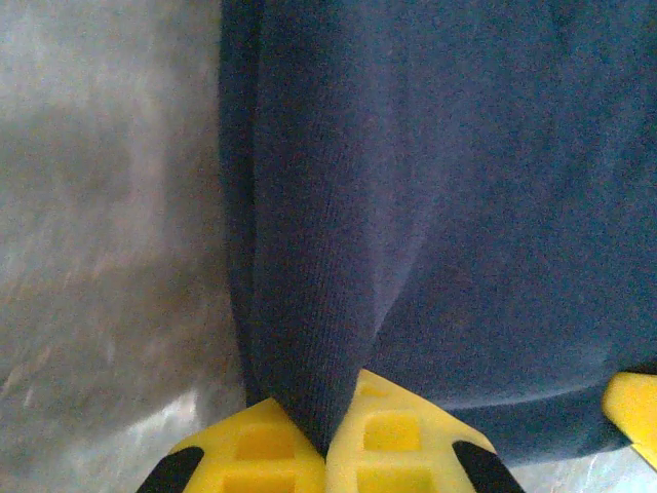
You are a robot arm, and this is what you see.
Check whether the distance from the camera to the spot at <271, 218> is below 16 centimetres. Yes
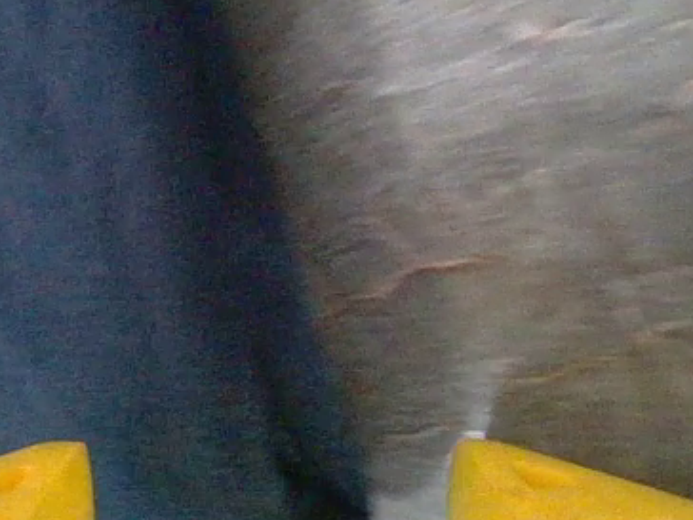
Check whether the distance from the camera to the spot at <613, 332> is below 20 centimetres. Yes
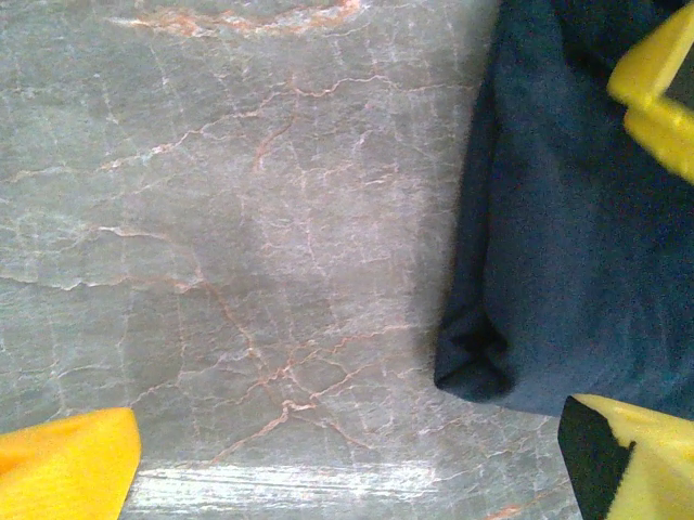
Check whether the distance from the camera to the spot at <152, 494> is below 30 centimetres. Yes
